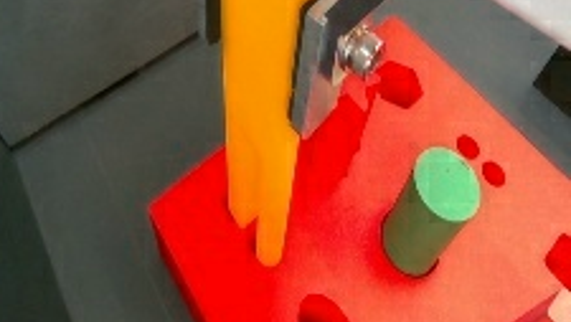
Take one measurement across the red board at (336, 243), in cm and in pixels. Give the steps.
Actual size ≈ 23.5 cm
Edges: (161, 243), (551, 243)
Apparent size = 551 - 161 = 390 px
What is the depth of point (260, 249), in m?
0.219
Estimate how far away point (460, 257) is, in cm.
23.3
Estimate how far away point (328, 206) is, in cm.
24.6
